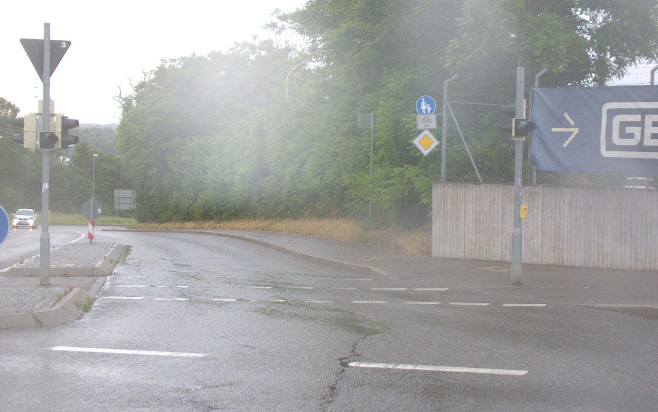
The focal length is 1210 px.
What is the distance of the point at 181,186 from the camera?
79926 millimetres

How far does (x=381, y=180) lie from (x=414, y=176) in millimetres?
1655

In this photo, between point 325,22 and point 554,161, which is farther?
point 325,22

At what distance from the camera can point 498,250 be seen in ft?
75.5

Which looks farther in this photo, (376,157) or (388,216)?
(376,157)

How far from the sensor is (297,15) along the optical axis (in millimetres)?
43837

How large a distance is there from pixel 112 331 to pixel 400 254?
12.5 metres

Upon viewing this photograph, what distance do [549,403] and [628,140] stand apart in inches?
492

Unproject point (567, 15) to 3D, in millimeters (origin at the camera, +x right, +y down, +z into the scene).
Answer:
(5183, -4109, 26312)

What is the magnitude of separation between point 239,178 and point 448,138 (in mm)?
40100

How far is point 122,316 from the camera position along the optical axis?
14576 mm

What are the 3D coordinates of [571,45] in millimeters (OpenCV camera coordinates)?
(4896, -3222, 24490)

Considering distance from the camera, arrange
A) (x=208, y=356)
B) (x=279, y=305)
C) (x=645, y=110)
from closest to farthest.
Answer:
(x=208, y=356), (x=279, y=305), (x=645, y=110)

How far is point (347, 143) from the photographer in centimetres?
4168

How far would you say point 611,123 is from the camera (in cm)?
2098

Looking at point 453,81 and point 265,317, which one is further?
point 453,81

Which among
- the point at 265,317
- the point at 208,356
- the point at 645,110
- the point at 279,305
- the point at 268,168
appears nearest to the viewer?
the point at 208,356

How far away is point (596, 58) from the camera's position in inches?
1080

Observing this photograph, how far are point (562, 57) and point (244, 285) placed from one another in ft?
29.9

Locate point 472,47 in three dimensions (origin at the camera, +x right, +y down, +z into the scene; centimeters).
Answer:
(299, -327, 2524)

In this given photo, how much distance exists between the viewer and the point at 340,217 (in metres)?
43.2

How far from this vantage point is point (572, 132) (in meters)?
21.7

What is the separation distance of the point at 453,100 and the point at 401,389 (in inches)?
786
